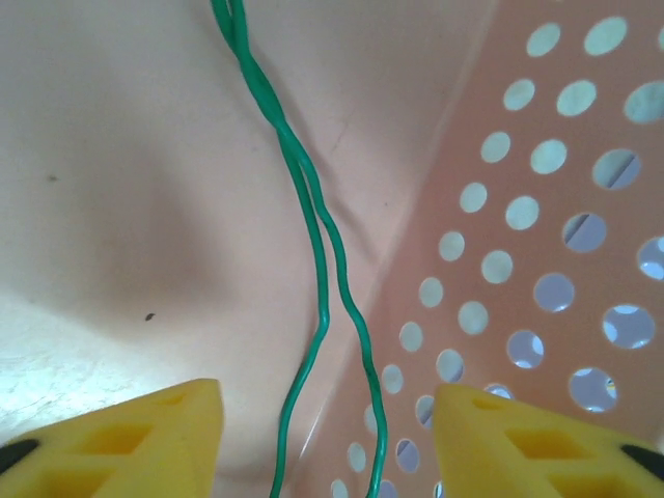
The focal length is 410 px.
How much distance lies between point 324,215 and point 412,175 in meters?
0.032

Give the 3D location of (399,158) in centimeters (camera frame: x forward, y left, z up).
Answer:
(12.0, -2.2, 2.8)

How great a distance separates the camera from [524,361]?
0.096 metres

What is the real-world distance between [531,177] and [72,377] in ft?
0.407

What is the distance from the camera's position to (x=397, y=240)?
130 mm

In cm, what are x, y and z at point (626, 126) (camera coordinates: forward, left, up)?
(8.8, -6.5, 2.7)

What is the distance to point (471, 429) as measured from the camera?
2.85 inches

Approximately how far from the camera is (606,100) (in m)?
0.092

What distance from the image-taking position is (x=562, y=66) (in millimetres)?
101

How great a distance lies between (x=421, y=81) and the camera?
0.376ft

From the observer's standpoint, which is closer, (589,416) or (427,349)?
(589,416)

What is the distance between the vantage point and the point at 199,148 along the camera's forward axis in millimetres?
94

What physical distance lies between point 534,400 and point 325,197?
0.072 metres

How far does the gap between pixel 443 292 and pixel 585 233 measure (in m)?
0.039

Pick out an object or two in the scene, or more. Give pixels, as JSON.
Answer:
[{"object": "twisted green cable", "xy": [301, 176]}]

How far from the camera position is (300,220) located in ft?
0.368
